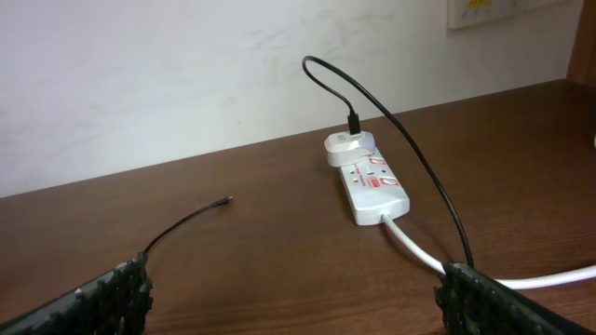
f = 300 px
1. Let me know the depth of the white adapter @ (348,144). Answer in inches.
16.5 in.
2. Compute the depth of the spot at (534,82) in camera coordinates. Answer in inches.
23.5 in.
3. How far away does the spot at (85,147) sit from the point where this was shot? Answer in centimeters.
61.4 cm.
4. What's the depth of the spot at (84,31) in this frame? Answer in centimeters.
51.7 cm.
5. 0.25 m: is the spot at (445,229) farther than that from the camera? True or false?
True.
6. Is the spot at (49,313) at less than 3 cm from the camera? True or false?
False.
